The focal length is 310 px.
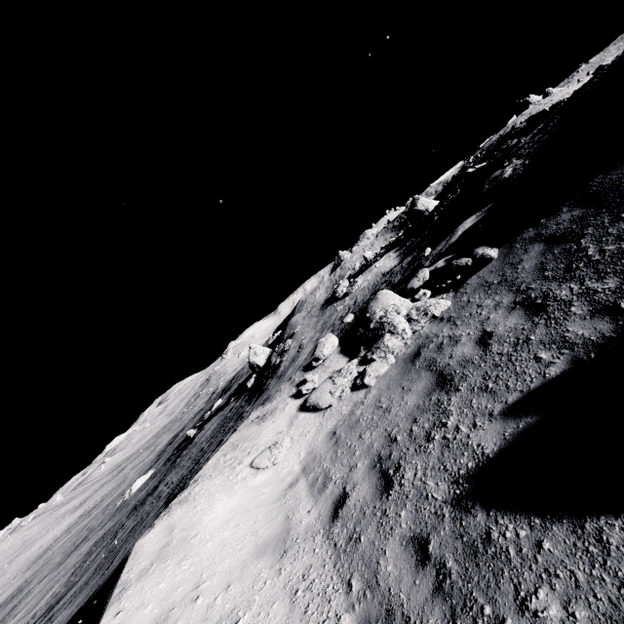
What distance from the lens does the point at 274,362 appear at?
1435 inches

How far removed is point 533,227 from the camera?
8.06m

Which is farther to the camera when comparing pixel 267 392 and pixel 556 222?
pixel 267 392

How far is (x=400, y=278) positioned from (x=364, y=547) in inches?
810

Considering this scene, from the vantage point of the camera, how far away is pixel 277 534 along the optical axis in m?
5.66

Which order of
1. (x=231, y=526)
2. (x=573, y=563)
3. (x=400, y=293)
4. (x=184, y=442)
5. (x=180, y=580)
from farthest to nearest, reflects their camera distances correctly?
(x=184, y=442), (x=400, y=293), (x=231, y=526), (x=180, y=580), (x=573, y=563)

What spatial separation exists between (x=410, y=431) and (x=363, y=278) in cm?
2865

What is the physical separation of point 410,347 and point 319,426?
3289 mm

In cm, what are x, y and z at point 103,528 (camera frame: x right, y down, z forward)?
(-3004, 3131, 4503)

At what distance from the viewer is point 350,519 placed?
195 inches

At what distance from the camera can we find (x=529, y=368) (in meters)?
4.69

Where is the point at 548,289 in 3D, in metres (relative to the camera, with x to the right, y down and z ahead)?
(4.48, -0.43, 5.92)

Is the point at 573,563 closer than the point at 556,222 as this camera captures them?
Yes

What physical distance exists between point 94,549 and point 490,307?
171 feet

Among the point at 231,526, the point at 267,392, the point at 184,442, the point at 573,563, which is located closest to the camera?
the point at 573,563

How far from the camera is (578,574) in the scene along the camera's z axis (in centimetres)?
254

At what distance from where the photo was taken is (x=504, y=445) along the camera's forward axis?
3.98 meters

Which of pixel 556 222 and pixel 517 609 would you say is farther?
pixel 556 222

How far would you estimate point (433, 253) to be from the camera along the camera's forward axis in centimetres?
1988

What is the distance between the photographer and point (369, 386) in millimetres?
8328

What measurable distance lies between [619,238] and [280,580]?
310 inches

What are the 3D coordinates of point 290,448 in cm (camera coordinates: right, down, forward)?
(-59, 369, 845)

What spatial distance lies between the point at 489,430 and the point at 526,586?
187cm
